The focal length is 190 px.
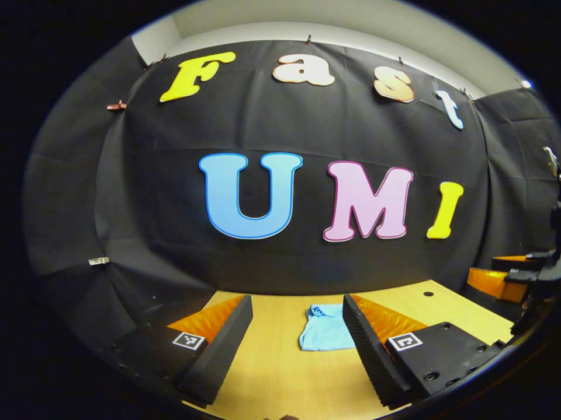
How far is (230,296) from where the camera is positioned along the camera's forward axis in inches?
27.22

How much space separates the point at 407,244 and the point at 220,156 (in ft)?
2.702

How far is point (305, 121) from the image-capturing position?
579mm

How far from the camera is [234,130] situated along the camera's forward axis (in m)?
0.581

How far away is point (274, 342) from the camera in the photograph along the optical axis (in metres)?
0.423

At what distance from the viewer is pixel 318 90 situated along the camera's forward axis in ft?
1.838

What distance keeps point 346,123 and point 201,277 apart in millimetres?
870

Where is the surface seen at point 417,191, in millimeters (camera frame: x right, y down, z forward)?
(542, -89, 598)

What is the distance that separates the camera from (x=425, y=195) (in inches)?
23.56

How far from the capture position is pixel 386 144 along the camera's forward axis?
22.87 inches

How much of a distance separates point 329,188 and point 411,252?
1.636 ft

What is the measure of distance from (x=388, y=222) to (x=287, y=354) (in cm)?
61.5

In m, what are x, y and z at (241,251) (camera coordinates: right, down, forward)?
(-0.144, 0.169, 0.647)

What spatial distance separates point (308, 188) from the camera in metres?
0.608

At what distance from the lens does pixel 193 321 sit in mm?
90

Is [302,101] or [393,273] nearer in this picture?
[302,101]

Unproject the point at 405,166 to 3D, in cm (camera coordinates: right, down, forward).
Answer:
(47.6, -19.6, 58.4)

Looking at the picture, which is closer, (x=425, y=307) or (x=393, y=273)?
(x=425, y=307)

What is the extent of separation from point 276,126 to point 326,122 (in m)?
0.179

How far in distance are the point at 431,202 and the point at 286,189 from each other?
2.022 ft
